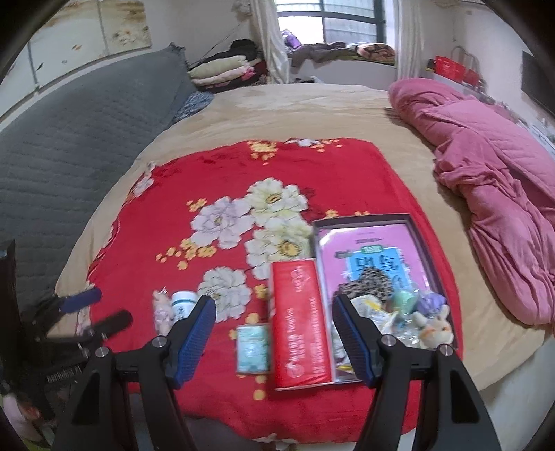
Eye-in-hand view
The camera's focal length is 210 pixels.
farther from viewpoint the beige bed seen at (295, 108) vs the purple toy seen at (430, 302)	beige bed
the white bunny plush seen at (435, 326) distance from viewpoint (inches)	9
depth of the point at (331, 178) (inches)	21
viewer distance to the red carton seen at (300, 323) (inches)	10
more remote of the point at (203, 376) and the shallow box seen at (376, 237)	shallow box seen at (376, 237)
